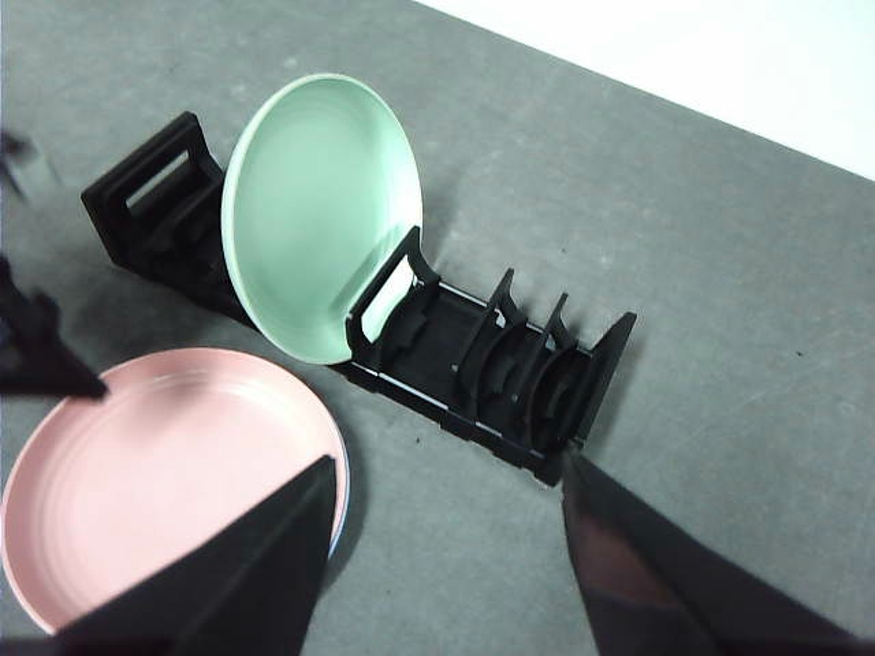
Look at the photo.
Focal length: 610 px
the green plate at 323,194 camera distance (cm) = 45
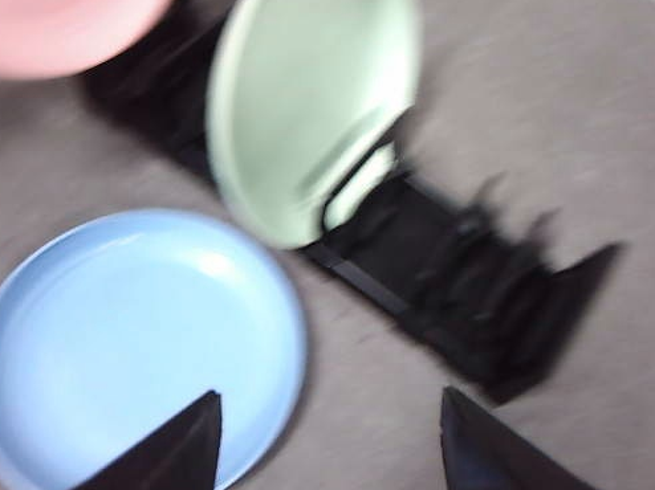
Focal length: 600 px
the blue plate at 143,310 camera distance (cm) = 41
